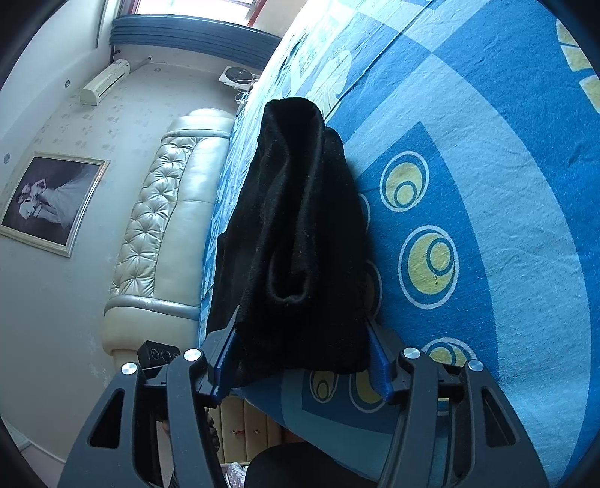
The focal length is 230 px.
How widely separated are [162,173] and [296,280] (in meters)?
1.561

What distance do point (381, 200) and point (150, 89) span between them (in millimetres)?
2946

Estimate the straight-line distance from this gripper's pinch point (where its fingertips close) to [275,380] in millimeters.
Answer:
118

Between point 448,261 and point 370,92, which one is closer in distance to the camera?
point 448,261

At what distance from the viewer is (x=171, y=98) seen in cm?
176.4

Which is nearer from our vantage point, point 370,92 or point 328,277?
point 328,277

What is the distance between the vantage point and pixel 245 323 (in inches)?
3.82

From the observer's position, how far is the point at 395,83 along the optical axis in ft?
0.399

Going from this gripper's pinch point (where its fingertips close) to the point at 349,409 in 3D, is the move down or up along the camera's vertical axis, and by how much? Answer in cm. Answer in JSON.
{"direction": "down", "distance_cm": 5.7}

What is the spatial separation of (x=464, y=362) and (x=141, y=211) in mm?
1508

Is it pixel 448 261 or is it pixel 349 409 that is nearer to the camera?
pixel 448 261

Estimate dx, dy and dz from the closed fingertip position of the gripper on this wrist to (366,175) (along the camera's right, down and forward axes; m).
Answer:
(0.040, -0.086, 0.012)

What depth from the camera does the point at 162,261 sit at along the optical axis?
40.66 inches

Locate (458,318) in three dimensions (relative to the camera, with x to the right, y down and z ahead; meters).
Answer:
(0.061, 0.026, 0.073)

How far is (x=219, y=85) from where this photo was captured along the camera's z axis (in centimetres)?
214.0

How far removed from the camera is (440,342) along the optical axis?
77 mm

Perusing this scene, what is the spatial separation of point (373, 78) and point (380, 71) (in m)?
0.010

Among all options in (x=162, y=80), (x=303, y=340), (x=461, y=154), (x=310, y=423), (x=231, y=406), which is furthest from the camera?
(x=162, y=80)

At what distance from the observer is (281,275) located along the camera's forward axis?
0.353 ft

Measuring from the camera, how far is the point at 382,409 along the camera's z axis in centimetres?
9.1

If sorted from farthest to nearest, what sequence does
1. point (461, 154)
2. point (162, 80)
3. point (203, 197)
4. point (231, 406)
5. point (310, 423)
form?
point (162, 80) > point (203, 197) > point (231, 406) > point (310, 423) > point (461, 154)

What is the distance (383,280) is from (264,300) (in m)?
0.061

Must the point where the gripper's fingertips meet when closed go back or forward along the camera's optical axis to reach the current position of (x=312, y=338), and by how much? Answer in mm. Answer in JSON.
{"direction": "back", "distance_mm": 23}

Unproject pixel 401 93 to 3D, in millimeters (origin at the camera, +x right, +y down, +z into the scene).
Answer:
(66, -105, 117)

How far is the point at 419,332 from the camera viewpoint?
8.8 cm

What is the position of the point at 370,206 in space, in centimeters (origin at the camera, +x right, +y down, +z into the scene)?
(4.1, -2.7, 13.3)

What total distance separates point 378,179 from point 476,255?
0.078 metres
